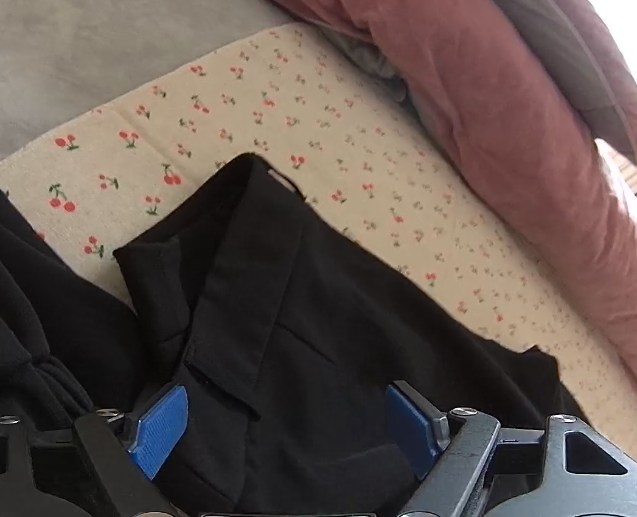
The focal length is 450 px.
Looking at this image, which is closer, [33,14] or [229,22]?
[33,14]

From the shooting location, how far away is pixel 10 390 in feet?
0.330

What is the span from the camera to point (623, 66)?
492 mm

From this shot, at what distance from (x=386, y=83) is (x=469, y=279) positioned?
294 millimetres

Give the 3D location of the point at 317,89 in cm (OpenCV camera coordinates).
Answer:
(0.1, -17.3, 44.1)

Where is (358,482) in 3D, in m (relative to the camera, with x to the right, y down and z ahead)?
(0.022, 0.115, 0.213)

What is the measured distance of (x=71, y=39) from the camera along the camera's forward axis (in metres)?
0.260

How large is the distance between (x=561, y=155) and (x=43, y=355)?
578mm

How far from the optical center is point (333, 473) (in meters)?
0.209

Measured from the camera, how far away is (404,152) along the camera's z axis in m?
0.491

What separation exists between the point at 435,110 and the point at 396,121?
5.5 centimetres

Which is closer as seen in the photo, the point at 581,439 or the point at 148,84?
the point at 581,439

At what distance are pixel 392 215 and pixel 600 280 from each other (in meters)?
0.396

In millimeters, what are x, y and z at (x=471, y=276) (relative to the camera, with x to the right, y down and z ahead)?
(156, 17, 445)

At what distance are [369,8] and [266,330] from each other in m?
0.416

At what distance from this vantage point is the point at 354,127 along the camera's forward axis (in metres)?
0.445

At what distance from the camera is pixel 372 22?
470mm

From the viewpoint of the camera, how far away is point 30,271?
0.153 metres

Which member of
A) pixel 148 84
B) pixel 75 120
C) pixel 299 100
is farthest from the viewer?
pixel 299 100

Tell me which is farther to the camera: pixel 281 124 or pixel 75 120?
pixel 281 124

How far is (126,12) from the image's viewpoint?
31.2 centimetres

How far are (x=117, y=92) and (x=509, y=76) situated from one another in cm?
43.6

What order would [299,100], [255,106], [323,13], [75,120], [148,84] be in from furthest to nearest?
1. [323,13]
2. [299,100]
3. [255,106]
4. [148,84]
5. [75,120]
